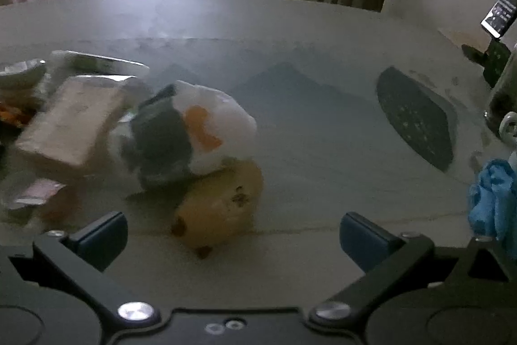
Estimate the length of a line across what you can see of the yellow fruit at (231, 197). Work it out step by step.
Actual size ≈ 7.2 cm
Edge pixels: (174, 235), (263, 178)
Size in the image = √((263 - 174)² + (235 - 178)²) = 106 px
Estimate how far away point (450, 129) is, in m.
0.344
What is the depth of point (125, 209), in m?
0.242
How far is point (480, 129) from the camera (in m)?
0.352
